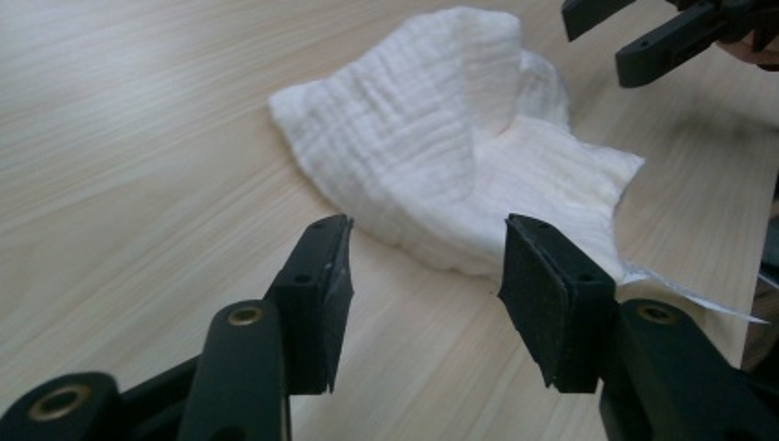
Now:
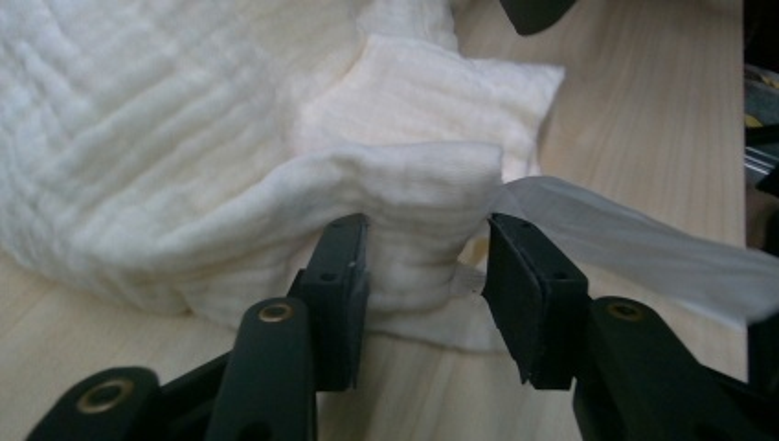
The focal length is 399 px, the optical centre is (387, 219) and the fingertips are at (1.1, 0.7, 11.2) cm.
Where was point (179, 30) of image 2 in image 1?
[443, 90]
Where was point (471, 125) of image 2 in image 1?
[578, 179]
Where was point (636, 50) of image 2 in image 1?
[693, 162]
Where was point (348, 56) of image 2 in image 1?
[504, 123]
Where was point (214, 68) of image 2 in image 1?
[455, 112]
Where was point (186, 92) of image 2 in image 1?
[443, 120]
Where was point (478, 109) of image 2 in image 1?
[585, 170]
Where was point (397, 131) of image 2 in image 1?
[530, 174]
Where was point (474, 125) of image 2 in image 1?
[581, 179]
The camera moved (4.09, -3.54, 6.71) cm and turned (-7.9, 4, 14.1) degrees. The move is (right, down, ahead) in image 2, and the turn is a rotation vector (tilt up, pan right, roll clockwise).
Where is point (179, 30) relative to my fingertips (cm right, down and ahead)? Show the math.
Same point in image 1: (443, 90)
Lens distortion: small
Corrected for the turn = (443, 90) rotated by (7.9, -4, -14.1) degrees = (376, 20)
Disparity in x = 376 - 179 = 197 px
Pixels from centre = 376 - 387 = -11 px
Depth = (focal length * move right - pixels from centre * move ahead) / disparity = (399 * 4.09 - (-11) * 6.71) / 197 = (1631.91 - (-73.81)) / 197 = 1705.72 / 197 = 8.7 cm
Right of the camera = (x - centre x) * depth / focal length = (179 - 387) * 8.7 / 399 = -4.5 cm
Down from the camera = (y - centre y) * depth / focal length = (30 - 219) * 8.7 / 399 = -4.1 cm
From the fingertips = (right, down, depth) - fingertips = (-4.5, -4.1, 8.7) - (1.1, 0.7, 11.2) = (-5.6, -4.8, -2.5) cm
Would the fingertips close on that exact spot? no
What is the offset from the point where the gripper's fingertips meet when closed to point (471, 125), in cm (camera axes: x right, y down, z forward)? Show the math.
Same point in image 1: (578, 179)
Lens distortion: small
Corrected for the turn = (578, 179) rotated by (7.9, -4, -14.1) degrees = (528, 82)
Disparity in x = 528 - 471 = 57 px
Pixels from centre = 528 - 387 = 141 px
Depth = (focal length * move right - pixels from centre * move ahead) / disparity = (399 * 4.09 - 141 * 6.71) / 57 = (1631.91 - 946.11) / 57 = 685.8 / 57 = 12.0 cm
Right of the camera = (x - centre x) * depth / focal length = (471 - 387) * 12.0 / 399 = 2.5 cm
Down from the camera = (y - centre y) * depth / focal length = (125 - 219) * 12.0 / 399 = -2.8 cm
From the fingertips = (right, down, depth) - fingertips = (2.5, -2.8, 12.0) - (1.1, 0.7, 11.2) = (1.4, -3.5, 0.8) cm
Would the fingertips close on that exact spot? no
